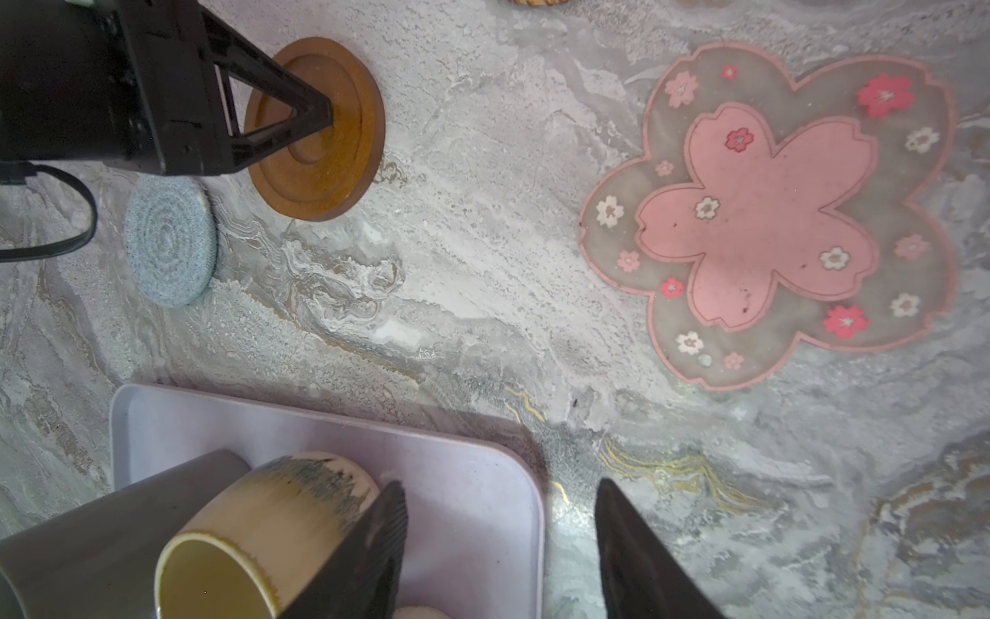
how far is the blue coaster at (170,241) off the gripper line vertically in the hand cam 0.1 cm up
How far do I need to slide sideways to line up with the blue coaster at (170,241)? 26.3 cm left
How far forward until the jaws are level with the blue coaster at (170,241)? 21.5 cm
